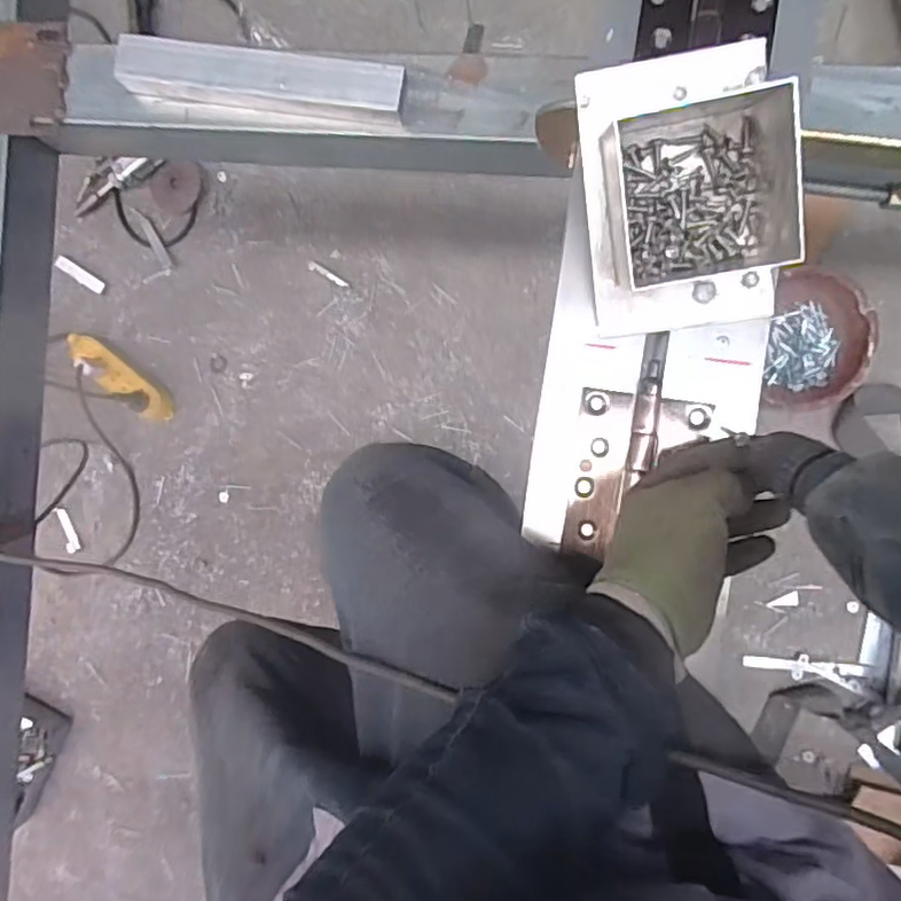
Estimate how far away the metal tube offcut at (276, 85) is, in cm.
63.4
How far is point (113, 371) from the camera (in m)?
1.12
